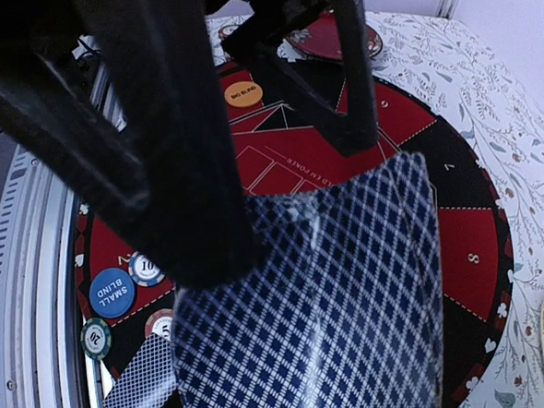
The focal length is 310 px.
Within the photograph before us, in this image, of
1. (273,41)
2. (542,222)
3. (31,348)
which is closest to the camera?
(273,41)

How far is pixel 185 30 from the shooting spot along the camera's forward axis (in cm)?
2.9

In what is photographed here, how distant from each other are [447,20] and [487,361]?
2.208ft

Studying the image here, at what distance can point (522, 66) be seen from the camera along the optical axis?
1.416ft

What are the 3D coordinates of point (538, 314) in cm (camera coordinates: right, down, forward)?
(29.3, 12.0, 24.2)

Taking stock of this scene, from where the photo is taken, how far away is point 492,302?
25.2cm

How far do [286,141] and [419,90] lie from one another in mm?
231

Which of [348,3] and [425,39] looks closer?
[348,3]

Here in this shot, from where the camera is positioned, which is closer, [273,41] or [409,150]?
[273,41]

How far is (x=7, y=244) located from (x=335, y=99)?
444 mm

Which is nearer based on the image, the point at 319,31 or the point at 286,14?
the point at 286,14

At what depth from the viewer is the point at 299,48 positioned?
0.42 meters

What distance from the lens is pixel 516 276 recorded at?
0.27 m

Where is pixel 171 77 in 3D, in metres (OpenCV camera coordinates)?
(-0.010, -0.013, 0.029)

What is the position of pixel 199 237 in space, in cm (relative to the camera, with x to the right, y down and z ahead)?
(-0.9, 0.4, 4.0)

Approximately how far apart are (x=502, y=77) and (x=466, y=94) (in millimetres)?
149

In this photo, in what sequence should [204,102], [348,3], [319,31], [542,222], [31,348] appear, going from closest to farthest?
[204,102] → [348,3] → [31,348] → [542,222] → [319,31]

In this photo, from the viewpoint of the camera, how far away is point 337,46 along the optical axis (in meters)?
0.44

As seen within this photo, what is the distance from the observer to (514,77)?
454 millimetres

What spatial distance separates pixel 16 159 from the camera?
13.33 inches

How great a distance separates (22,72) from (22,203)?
375 mm

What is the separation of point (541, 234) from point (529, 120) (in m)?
0.23

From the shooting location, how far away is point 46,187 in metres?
0.32
